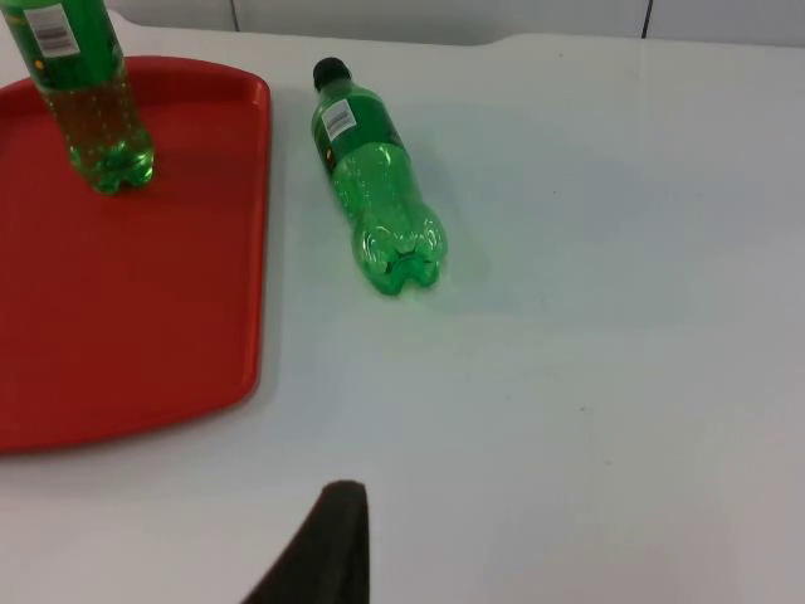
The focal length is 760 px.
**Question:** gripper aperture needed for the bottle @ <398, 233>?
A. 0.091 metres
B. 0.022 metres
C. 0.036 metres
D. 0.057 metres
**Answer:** D. 0.057 metres

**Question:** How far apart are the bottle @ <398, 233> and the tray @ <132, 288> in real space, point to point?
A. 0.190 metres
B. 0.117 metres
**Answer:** A. 0.190 metres

